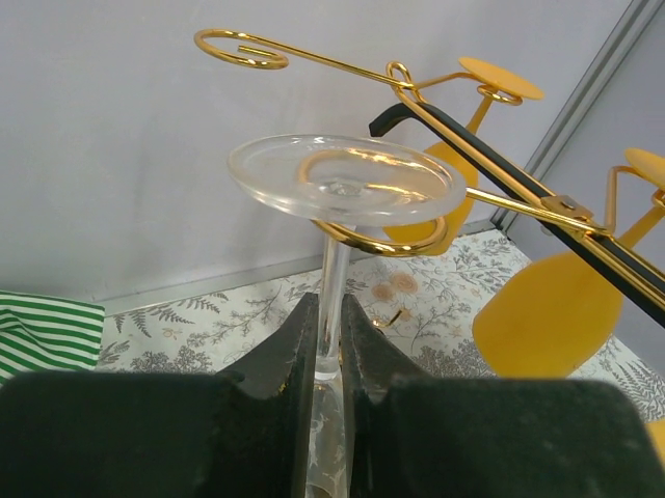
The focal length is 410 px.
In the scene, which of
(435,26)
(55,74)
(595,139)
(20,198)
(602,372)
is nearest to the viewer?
(55,74)

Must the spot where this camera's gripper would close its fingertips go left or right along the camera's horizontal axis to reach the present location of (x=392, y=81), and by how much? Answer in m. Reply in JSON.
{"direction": "right", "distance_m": 0.040}

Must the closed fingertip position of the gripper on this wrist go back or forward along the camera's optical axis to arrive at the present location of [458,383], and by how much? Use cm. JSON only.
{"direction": "back", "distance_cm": 11.4}

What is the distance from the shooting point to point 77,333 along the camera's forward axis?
1.143 ft

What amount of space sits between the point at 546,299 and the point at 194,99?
1.012 ft

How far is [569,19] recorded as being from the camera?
48.8cm

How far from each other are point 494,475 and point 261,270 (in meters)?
0.480

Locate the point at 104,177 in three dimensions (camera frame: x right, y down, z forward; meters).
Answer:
(-0.192, -0.064, 0.333)

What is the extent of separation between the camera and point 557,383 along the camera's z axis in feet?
0.114

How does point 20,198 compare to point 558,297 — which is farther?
point 20,198

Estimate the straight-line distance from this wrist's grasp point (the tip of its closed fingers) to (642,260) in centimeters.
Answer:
12.6

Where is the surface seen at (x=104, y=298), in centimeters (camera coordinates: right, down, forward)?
(-23.7, 4.5, 41.2)

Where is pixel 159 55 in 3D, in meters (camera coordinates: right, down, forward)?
(-0.127, -0.145, 0.290)

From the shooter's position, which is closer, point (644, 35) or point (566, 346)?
point (566, 346)

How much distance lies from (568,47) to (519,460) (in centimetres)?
64.4

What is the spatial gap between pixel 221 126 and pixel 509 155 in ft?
1.554

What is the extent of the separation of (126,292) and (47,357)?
0.103 meters

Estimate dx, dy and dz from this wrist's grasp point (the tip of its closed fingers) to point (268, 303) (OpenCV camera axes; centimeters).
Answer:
(-7.2, 3.7, 31.0)

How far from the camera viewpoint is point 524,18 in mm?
447

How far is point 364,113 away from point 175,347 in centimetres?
30.4

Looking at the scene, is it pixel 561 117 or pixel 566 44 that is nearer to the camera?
pixel 566 44

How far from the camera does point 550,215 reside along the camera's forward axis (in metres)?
0.162

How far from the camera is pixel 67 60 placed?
10.43 inches

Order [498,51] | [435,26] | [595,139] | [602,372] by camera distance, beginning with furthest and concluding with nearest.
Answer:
[595,139] > [602,372] > [498,51] > [435,26]

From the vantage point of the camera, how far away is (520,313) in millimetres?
294

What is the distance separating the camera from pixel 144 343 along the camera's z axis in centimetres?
38.4

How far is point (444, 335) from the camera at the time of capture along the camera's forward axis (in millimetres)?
490
